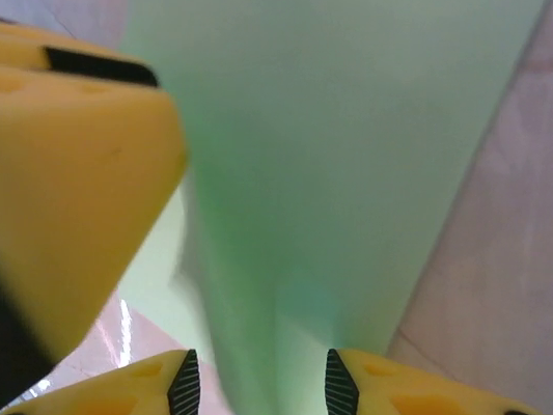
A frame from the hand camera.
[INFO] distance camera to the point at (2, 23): 8 cm
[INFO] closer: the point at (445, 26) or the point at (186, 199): The point at (445, 26)
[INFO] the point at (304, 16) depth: 8 cm
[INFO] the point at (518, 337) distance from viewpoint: 8 cm
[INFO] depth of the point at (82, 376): 19 cm
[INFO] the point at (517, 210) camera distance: 7 cm
